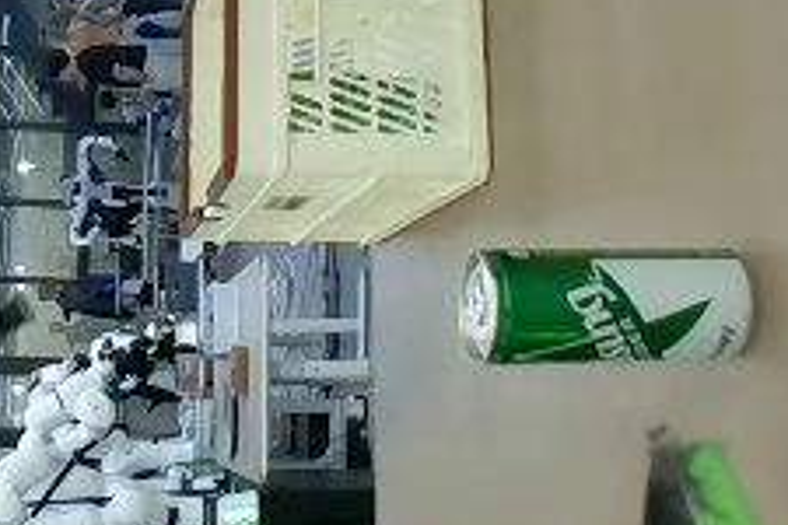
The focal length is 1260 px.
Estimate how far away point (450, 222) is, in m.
1.07
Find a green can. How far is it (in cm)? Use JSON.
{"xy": [600, 302], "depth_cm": 55.6}
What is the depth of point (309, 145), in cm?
93.1
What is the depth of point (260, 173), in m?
0.93
